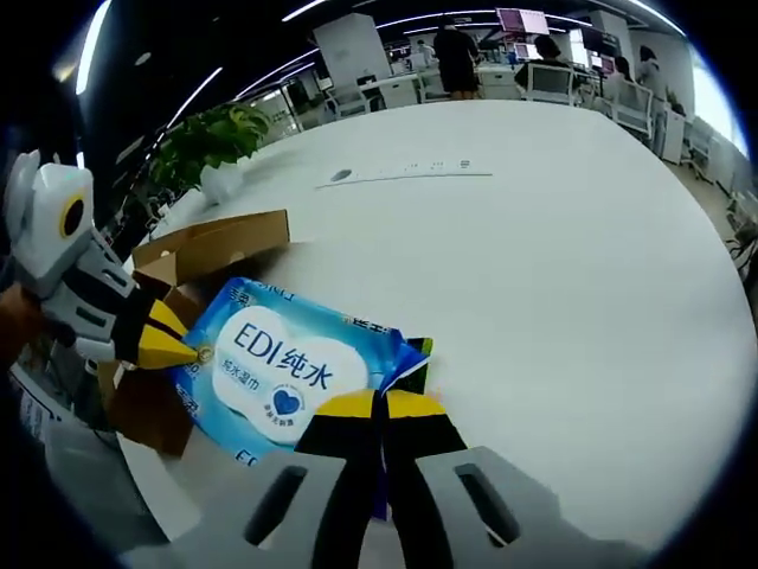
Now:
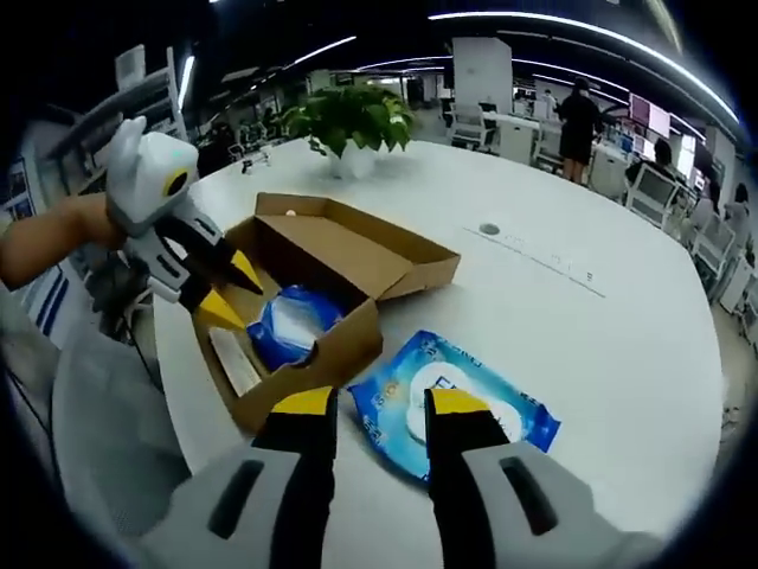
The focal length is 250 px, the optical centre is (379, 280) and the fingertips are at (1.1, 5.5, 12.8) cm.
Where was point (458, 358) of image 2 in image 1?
[270, 297]
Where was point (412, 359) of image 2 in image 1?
[225, 314]
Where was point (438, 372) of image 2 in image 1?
[245, 320]
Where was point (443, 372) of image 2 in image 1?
[250, 318]
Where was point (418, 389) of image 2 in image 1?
[223, 345]
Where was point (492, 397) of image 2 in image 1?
[312, 335]
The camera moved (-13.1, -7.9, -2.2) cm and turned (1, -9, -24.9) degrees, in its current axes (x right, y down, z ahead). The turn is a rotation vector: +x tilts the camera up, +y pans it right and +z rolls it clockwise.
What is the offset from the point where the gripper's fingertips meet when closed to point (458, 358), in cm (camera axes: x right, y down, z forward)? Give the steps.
Same point in image 1: (270, 297)
Lens distortion: too large to triangulate
Depth ≈ 21.6 cm
Right of the camera ≈ 7.3 cm
Down from the camera ≈ 7.3 cm
Offset = (right, down, depth) − fingertips = (7.3, 7.3, 21.6) − (1.1, 5.5, 12.8) = (6.2, 1.8, 8.8) cm
If I closed now, would that point be between the fingertips? no
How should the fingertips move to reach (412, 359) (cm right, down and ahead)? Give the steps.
Same point in image 1: (225, 314)
Lens distortion: too large to triangulate
Depth ≈ 22.3 cm
Right of the camera ≈ 3.1 cm
Down from the camera ≈ 7.4 cm
Offset = (right, down, depth) − fingertips = (3.1, 7.4, 22.3) − (1.1, 5.5, 12.8) = (2.0, 1.9, 9.5) cm
If I closed now, would that point be between the fingertips? no
